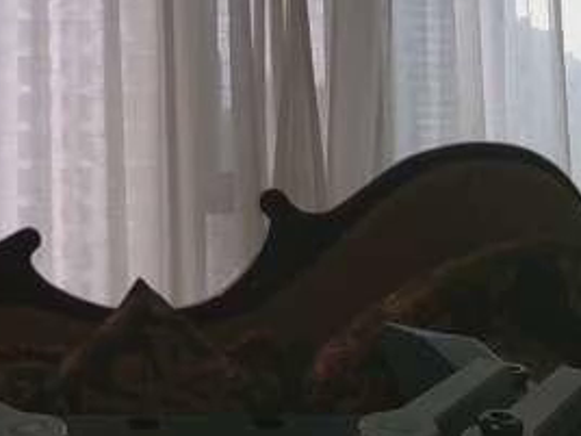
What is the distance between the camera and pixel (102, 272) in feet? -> 7.8 ft
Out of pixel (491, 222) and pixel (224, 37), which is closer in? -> Pixel (491, 222)
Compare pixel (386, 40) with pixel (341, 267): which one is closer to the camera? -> Pixel (341, 267)
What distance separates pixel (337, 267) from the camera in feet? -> 6.3 ft
